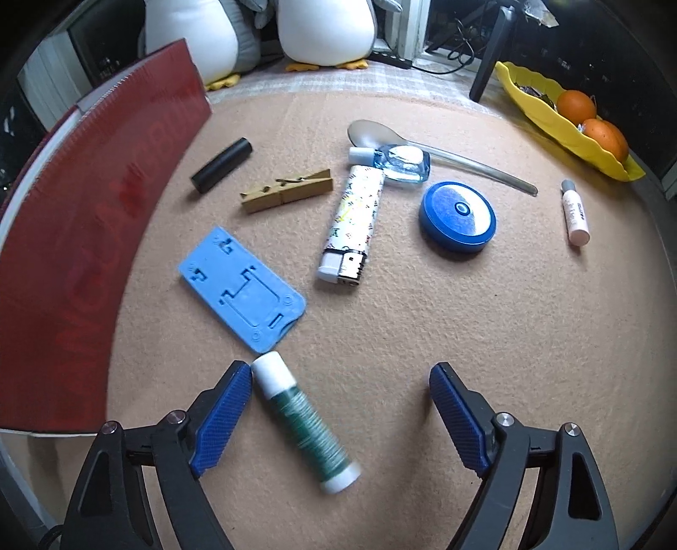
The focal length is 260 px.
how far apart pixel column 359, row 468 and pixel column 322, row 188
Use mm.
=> 162 millimeters
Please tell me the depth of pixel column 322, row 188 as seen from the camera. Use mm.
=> 156 millimeters
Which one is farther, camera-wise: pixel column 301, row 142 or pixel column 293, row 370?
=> Pixel column 301, row 142
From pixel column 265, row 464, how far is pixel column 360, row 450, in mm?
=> 49 millimeters
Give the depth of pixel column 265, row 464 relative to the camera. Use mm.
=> 107 millimeters
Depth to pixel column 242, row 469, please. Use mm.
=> 106 millimeters
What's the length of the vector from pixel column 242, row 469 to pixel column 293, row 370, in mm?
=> 62 millimeters
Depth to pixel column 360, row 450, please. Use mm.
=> 110 millimeters
